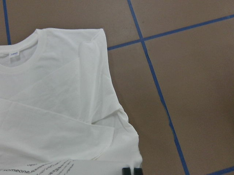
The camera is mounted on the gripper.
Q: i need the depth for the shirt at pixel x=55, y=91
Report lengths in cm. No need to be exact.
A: 47
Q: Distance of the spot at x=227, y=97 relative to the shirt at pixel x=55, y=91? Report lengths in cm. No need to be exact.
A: 48
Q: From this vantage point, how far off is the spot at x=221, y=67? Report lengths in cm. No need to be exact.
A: 48
